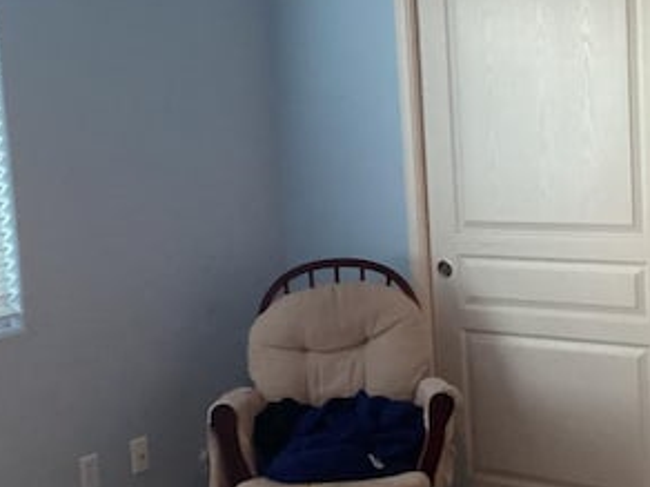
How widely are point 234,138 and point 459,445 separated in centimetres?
128

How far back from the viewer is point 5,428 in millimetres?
3550

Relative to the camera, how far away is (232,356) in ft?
14.1

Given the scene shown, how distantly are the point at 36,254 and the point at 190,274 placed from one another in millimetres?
633

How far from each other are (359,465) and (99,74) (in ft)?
4.67

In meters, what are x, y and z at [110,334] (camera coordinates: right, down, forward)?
(-0.66, 0.28, 3.85)

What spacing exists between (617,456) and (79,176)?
1824 mm

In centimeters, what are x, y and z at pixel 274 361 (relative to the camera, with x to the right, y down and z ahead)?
(-15, 36, 383)

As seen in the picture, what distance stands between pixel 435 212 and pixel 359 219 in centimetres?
31

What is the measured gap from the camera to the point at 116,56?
12.6 ft

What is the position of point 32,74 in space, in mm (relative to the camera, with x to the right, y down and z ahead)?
(-841, -486, 3596)

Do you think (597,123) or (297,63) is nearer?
(597,123)

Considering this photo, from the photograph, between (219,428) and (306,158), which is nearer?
(219,428)

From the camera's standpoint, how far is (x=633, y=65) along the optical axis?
3528 mm

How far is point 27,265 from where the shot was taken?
3.60 meters

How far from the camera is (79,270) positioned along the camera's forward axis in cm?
375

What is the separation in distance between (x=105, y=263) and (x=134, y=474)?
2.25 feet

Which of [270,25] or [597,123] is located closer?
[597,123]

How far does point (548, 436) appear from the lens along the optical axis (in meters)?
3.89

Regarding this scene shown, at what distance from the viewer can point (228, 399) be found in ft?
11.9

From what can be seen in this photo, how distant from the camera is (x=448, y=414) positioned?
344 cm
